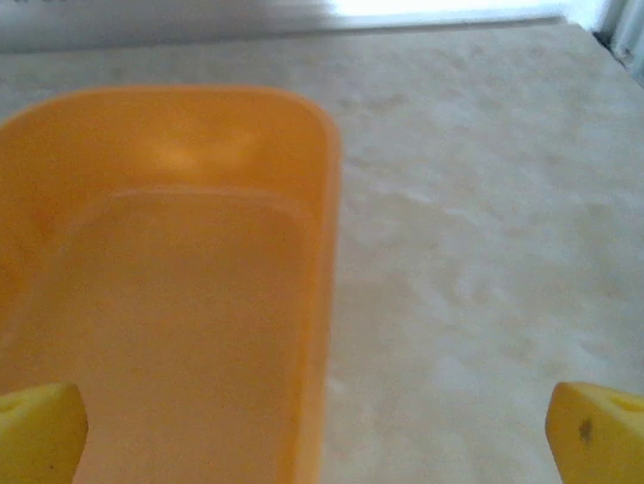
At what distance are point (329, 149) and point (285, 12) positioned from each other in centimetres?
28.6

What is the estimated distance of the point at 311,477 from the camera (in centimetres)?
10.9

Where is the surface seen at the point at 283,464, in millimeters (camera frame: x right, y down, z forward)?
(-14, 79, 169)

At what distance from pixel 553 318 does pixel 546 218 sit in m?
0.064

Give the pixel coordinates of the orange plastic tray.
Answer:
(321,175)

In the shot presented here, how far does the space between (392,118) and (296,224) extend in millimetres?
122

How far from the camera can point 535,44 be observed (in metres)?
0.389

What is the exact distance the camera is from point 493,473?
16.9 centimetres

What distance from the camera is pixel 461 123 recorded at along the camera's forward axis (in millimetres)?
314

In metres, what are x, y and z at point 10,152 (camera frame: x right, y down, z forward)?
(-0.145, -0.042, 0.214)

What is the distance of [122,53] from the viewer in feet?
1.322

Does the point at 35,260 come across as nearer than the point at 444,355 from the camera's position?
No

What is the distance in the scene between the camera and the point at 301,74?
36.6 cm

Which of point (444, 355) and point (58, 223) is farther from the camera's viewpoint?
point (58, 223)

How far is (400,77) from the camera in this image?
0.358 metres

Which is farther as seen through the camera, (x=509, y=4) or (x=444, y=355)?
(x=509, y=4)

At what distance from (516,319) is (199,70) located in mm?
305

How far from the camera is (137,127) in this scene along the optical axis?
241 millimetres
